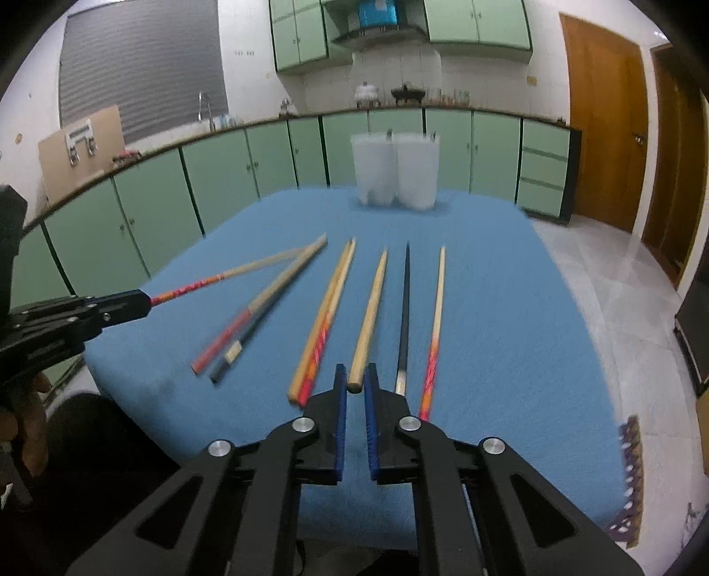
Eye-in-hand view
Comparing the plain chopstick at 370,319 and the spot at 484,388, the smaller distance from the camera belongs to the spot at 484,388.
The distance from the plain chopstick at 370,319 to the spot at 314,305 is 6.8 centimeters.
The direct distance between the spot at 484,388 and the tabletop at 510,355 works out to 4.2 centimeters.
In this image, the depth of the tabletop at 510,355 is roughly 18.8 centimeters.
The distance separating the spot at 363,102 and the spot at 414,363 is roughly 255.5 centimeters.
Between the spot at 363,102 and the spot at 491,448, the more distant from the lens is the spot at 363,102.
